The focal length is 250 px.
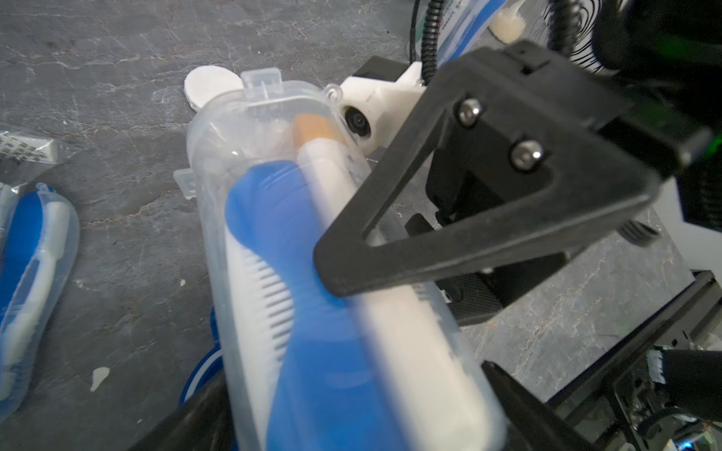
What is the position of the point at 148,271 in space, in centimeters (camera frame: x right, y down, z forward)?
(-13.1, 2.7, 15.5)

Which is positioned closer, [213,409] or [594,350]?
[213,409]

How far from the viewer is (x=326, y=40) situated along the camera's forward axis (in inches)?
11.08

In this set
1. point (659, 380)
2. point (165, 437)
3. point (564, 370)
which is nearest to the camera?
point (165, 437)

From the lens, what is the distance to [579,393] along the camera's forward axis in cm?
25.0

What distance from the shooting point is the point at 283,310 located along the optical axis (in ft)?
0.22

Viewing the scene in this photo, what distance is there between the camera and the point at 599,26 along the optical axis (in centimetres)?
10.8

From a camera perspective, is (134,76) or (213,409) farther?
(134,76)

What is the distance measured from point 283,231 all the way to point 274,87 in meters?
0.06

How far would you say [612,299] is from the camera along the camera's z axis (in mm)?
321

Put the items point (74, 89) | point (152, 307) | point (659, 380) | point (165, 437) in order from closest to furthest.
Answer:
point (165, 437)
point (152, 307)
point (74, 89)
point (659, 380)

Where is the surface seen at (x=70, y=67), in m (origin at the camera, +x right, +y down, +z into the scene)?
(-0.203, -0.103, 0.176)

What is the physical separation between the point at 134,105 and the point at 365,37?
25.0 centimetres

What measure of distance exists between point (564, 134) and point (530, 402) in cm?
6.8

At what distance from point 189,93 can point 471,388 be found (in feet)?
0.79

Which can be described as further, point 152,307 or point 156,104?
point 156,104

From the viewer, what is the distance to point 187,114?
0.644 feet

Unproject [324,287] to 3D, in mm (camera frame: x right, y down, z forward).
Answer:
(-10, 16, 68)

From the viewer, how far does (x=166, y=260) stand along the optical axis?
160 millimetres

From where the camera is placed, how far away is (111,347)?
13.8cm

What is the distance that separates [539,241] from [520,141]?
0.086 ft

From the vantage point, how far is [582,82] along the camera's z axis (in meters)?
0.08

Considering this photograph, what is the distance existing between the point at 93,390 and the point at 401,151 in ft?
0.62
